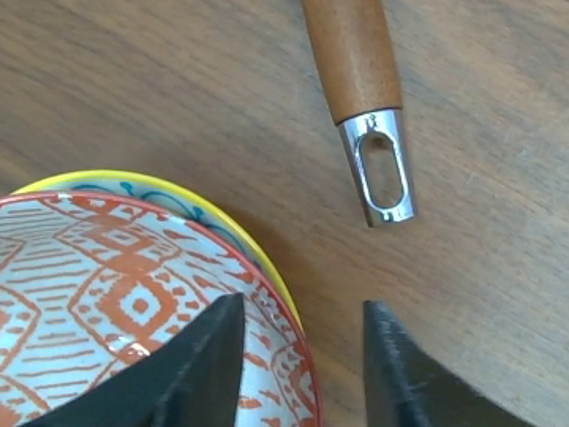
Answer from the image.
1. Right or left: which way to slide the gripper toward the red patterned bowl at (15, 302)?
left
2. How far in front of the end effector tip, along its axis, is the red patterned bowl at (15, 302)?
around 0.007 metres
